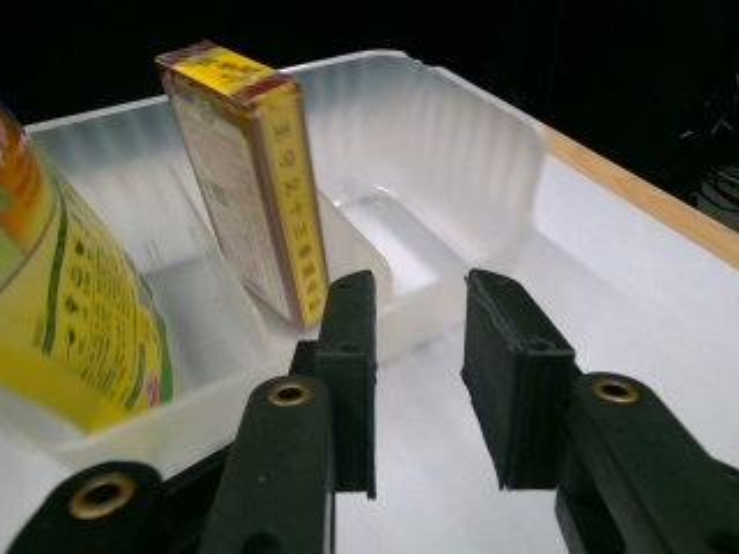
Q: Point to any box. Write 'N/A' for anything that's not in the picture.
A: x=245, y=174
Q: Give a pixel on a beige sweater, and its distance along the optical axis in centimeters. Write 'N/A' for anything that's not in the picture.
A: N/A
